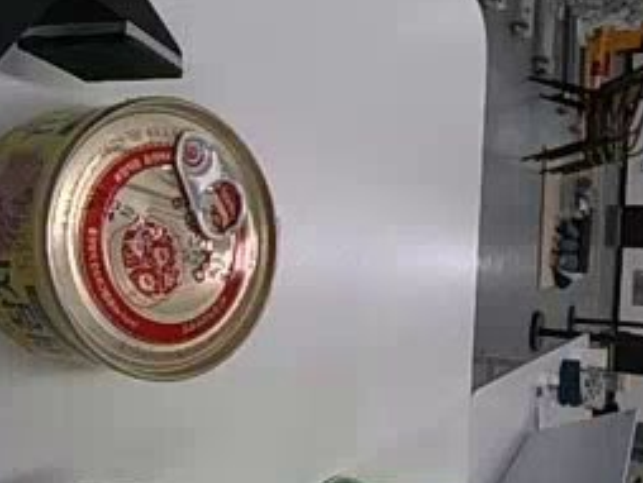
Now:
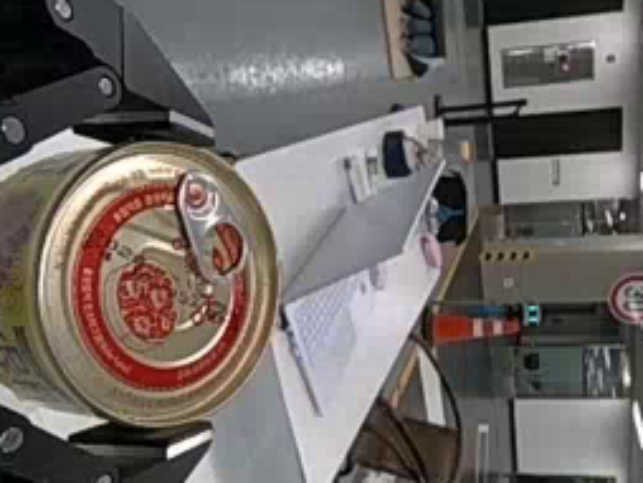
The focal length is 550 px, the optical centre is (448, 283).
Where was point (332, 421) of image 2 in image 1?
out of view
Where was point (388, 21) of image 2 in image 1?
[543, 239]
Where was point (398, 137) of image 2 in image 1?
[576, 367]
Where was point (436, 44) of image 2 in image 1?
[580, 261]
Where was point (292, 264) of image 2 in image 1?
out of view
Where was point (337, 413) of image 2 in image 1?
out of view
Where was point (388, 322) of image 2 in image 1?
out of view
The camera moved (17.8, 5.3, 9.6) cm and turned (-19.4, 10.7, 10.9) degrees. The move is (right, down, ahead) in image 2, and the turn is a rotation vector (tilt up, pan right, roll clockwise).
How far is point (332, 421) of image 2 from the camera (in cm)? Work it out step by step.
In image 1: out of view, so can't triangulate
Estimated depth ≈ 103.1 cm
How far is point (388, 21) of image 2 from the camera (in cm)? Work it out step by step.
In image 1: (543, 239)
Lens distortion: small
Without the rotation = (543, 239) rotated by (19.4, -10.7, -10.9) degrees = (413, 32)
Disparity in x = 413 − 388 = 25 px
Pixels from centre = 413 − 448 = -35 px
Depth = (focal length × move right − pixels from centre × move ahead) / disparity = (550 × 17.8 − (-35) × 9.6) / 25 = (9790 − (-336)) / 25 = 10126 / 25 = 405.0 cm
